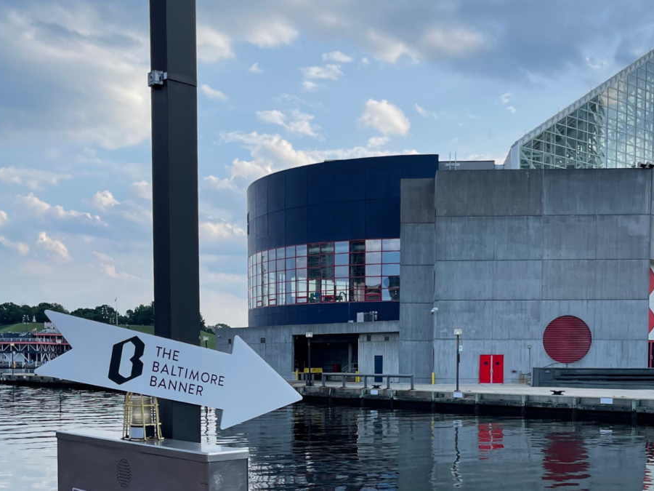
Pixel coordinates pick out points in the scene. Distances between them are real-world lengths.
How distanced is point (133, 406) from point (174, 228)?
1621 millimetres

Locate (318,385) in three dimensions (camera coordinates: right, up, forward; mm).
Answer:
(-537, -9059, 55560)

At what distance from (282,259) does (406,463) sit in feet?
171

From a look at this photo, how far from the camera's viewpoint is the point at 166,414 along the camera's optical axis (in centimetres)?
745

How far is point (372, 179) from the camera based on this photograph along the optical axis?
68.1 metres

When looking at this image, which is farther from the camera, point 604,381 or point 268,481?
point 604,381

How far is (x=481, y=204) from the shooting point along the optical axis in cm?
5721

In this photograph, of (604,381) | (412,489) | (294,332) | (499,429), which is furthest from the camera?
(294,332)

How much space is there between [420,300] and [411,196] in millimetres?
7329

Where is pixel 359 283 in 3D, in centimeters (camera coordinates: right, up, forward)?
(262, -306, 6952)

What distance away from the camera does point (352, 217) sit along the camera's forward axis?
6903cm

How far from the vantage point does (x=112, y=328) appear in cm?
698

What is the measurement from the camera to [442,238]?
57426 millimetres

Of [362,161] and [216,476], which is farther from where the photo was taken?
[362,161]

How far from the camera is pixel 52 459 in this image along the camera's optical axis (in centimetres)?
2548

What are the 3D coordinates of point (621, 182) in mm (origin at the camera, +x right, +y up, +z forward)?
(19426, 4168, 56243)

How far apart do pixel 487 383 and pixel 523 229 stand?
1042 centimetres

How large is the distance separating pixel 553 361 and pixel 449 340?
6875 mm

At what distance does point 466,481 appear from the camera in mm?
20318

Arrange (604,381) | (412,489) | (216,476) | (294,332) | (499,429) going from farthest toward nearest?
(294,332)
(604,381)
(499,429)
(412,489)
(216,476)

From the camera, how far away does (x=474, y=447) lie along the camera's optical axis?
27521 millimetres

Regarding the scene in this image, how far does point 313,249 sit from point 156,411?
64254 mm

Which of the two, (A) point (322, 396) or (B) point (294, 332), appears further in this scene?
(B) point (294, 332)
